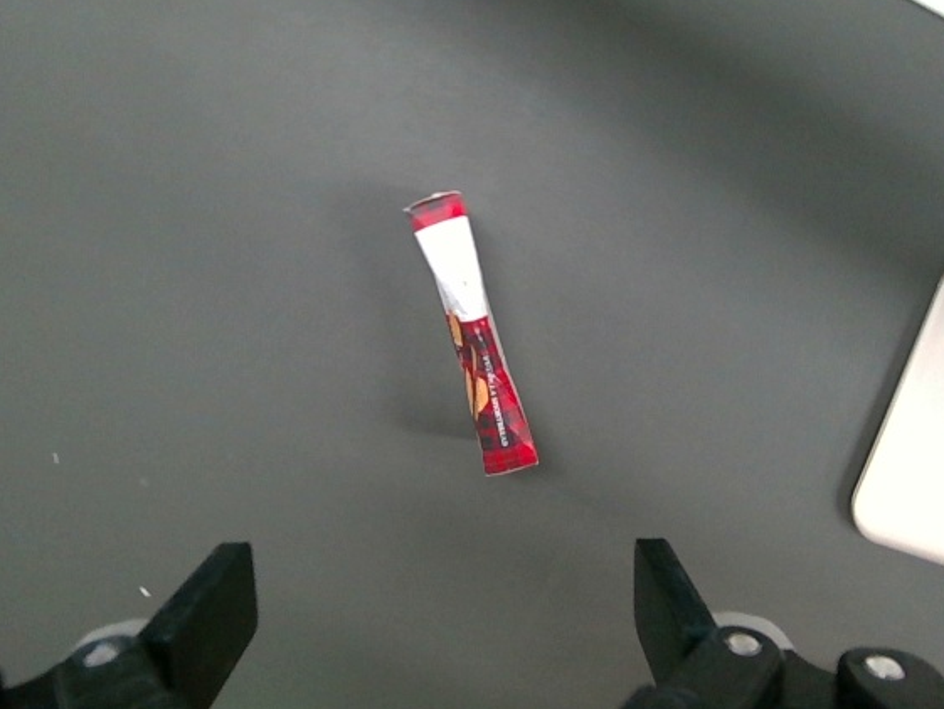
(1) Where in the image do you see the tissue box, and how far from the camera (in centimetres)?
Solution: Tissue box not visible
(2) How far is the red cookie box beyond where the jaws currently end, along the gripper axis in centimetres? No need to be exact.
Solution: 32cm
